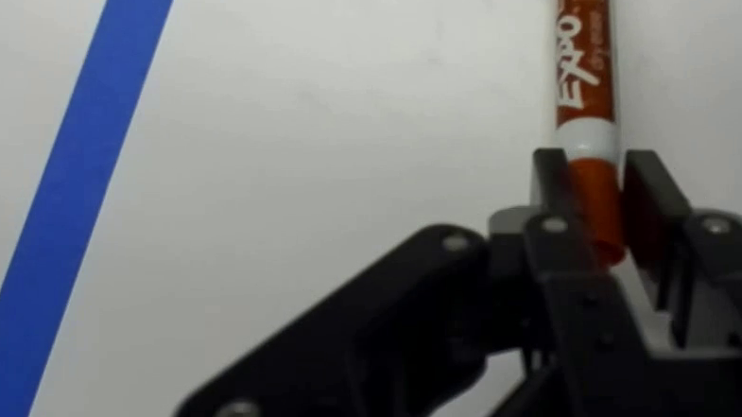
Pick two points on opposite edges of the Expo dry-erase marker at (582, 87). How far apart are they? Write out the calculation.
Actual size ≈ 1.6 cm
Endpoints: (556, 89), (615, 86)
Apparent size = sqrt((615 - 556)^2 + (89 - 86)^2) = 59 px
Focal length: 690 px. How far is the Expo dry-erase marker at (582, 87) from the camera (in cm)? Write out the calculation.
Distance = focal length * actual size / apparent size = 690 * 1.6 / 59 = 18.7 cm
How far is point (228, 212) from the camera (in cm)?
23.3
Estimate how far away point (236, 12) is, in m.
0.25
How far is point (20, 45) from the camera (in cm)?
25.0
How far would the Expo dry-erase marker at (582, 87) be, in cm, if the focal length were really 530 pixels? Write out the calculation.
Distance = focal length * actual size / apparent size = 530 * 1.6 / 59 = 14.4 cm
